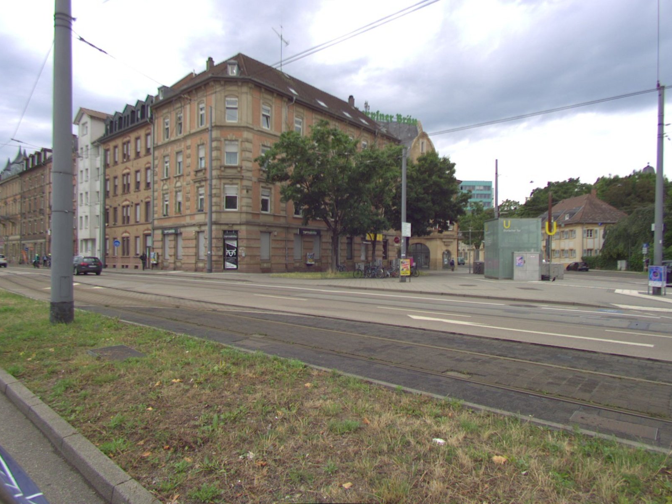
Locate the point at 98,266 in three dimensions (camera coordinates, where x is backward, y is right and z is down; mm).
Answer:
(-31667, -18080, 1092)

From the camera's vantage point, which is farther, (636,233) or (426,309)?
(636,233)

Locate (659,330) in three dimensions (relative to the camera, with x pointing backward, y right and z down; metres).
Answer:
(-9.22, 7.05, 1.66)

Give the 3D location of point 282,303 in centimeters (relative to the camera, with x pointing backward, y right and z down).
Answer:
(-1375, -175, 165)

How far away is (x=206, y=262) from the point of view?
112 ft

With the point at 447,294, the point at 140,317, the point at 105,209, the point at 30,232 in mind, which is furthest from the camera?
the point at 30,232

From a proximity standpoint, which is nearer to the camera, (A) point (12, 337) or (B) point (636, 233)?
(A) point (12, 337)

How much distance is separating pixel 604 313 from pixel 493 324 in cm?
507

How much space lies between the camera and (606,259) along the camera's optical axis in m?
62.5

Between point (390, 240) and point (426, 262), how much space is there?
18.4 meters

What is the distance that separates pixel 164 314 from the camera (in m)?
10.7

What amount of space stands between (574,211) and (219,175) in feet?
210

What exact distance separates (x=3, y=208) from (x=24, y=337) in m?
91.2

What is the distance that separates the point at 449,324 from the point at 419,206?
2863 centimetres

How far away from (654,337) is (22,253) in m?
79.5

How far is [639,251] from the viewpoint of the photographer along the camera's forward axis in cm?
5590

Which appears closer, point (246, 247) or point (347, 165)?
point (347, 165)

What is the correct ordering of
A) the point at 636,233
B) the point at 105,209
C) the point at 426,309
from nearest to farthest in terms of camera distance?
the point at 426,309, the point at 105,209, the point at 636,233

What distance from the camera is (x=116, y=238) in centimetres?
4565

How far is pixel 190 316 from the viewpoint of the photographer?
414 inches

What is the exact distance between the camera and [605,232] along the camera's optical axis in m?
62.5

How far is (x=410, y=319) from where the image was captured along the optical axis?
10045 mm

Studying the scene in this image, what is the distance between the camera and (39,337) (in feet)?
23.1
